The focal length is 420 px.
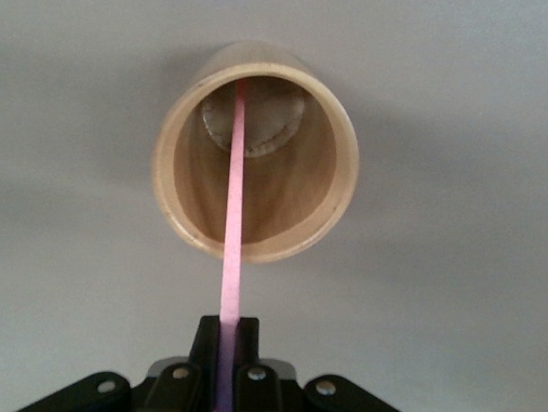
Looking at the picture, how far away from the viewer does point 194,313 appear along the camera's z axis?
0.35 meters

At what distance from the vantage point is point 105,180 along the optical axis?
0.949 feet

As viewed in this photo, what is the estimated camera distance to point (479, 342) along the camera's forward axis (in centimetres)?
38.0

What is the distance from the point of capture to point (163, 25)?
0.812 ft

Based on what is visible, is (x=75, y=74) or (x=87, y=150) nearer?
(x=75, y=74)

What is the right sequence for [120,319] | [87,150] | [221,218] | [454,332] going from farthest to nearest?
[454,332] > [120,319] > [87,150] > [221,218]

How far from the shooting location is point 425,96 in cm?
27.8

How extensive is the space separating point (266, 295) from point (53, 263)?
16.8 centimetres

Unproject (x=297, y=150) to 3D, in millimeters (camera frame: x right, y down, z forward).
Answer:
(13, -31, 236)

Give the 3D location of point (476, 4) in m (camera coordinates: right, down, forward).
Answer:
(0.124, -0.124, 0.255)

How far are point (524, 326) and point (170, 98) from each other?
0.35 meters

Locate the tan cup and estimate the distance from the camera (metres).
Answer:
[256, 165], 0.251 metres

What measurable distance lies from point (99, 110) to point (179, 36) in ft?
0.24

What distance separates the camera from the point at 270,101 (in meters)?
0.26

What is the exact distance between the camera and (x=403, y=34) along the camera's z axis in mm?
259

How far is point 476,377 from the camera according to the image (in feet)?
1.31

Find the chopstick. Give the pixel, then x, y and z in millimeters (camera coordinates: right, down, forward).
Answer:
[231, 221], at (-17, 6, 170)

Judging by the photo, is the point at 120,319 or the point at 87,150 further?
the point at 120,319

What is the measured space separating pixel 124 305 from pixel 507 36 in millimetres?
337
